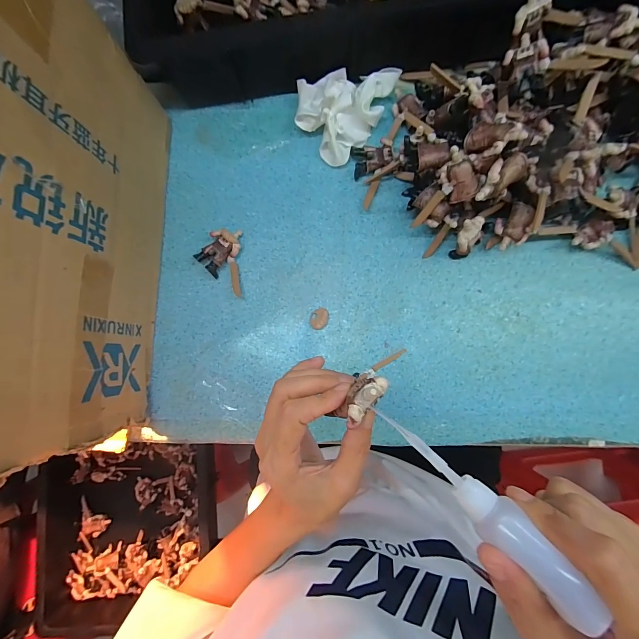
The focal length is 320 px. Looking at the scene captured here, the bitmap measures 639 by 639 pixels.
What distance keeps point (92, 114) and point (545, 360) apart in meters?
0.49

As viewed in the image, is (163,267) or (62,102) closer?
(62,102)

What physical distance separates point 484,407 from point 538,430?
0.194ft

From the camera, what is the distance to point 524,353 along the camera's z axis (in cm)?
35.4

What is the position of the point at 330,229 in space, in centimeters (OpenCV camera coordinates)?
(1.3, -10.5, 37.9)

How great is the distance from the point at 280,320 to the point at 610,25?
417 millimetres

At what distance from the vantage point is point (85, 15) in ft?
0.87

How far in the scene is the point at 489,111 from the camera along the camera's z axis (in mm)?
302

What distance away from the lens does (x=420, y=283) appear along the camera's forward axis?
36.8 cm

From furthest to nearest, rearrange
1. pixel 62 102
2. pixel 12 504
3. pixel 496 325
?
pixel 12 504 → pixel 496 325 → pixel 62 102

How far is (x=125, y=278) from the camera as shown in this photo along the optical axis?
1.057ft

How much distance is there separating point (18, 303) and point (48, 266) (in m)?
0.04

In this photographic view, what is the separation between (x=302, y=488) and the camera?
0.675 feet

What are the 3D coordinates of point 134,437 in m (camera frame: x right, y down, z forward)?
(-0.210, 0.134, 0.368)

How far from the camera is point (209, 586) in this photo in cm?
28.6

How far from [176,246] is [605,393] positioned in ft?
1.66

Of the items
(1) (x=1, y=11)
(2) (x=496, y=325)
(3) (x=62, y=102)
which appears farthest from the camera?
(2) (x=496, y=325)

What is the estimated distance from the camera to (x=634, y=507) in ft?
2.43

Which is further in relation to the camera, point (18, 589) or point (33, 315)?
point (18, 589)

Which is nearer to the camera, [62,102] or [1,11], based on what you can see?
[1,11]

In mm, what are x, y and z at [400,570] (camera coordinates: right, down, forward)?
(64, 199, 256)

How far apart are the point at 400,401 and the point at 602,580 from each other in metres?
0.23

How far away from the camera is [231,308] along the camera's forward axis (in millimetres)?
378
